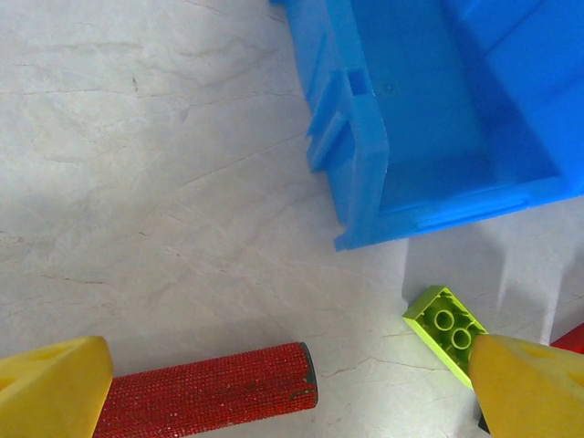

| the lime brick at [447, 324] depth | 23.1 centimetres. |
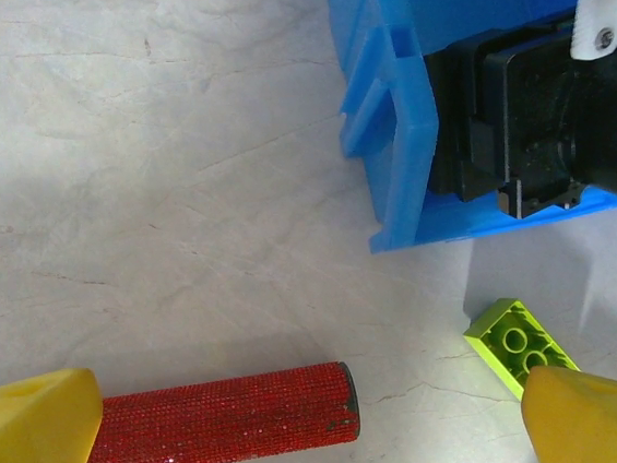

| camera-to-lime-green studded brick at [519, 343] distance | 22.9 centimetres. |
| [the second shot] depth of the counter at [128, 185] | 24.1 centimetres. |
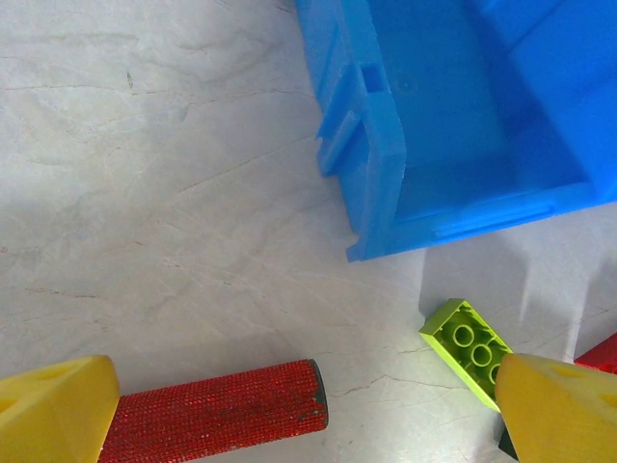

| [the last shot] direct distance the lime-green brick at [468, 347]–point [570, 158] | 12.6 centimetres. |
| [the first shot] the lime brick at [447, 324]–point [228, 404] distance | 14.5 centimetres. |
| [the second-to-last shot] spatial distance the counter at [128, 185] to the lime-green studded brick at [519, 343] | 23.2 centimetres. |
